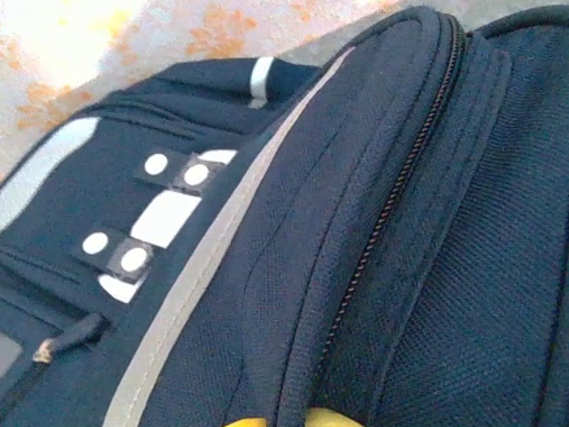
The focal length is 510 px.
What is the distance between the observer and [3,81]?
1.209ft

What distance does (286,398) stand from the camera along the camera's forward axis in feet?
0.264

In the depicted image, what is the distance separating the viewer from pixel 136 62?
401 millimetres

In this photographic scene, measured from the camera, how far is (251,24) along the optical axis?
41.6cm

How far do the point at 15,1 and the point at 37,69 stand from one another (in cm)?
5.0

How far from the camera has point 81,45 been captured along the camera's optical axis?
1.222ft

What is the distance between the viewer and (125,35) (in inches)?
15.01

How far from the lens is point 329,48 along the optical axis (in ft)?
1.442

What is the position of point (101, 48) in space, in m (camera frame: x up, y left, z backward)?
(0.119, 0.133, -0.381)

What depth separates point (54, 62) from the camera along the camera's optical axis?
37.3 centimetres

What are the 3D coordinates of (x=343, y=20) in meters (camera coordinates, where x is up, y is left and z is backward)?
(0.163, -0.050, -0.448)

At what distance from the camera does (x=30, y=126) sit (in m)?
0.404

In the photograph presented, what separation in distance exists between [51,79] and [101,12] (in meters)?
0.063

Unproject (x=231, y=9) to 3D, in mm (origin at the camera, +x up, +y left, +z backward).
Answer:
(154, 40, -400)
